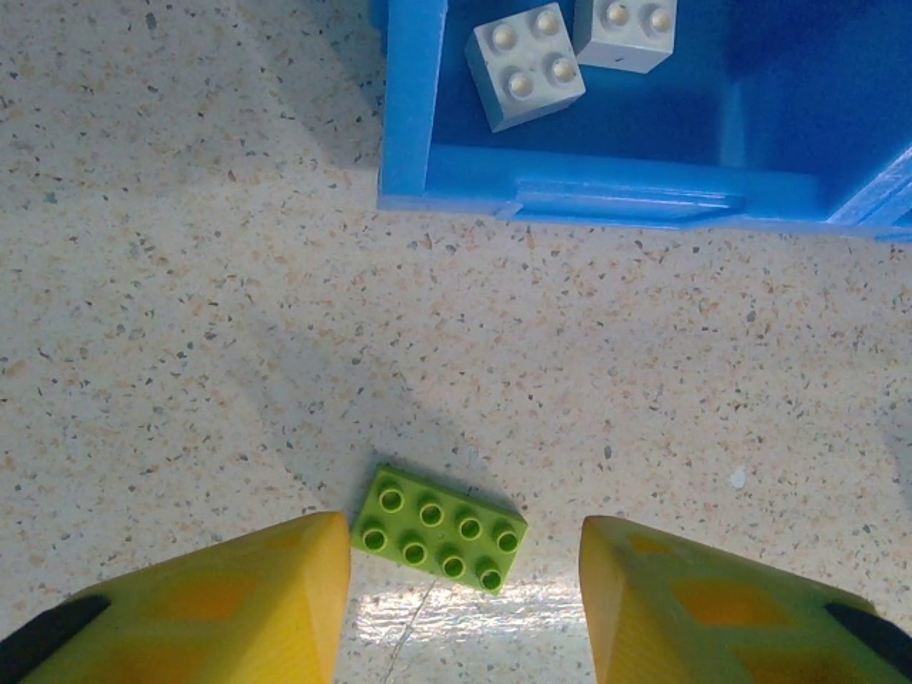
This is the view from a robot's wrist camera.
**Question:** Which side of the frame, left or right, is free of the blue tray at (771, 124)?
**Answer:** Left

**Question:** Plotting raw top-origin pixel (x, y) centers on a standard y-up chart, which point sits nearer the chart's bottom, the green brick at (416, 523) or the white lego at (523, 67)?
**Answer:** The white lego

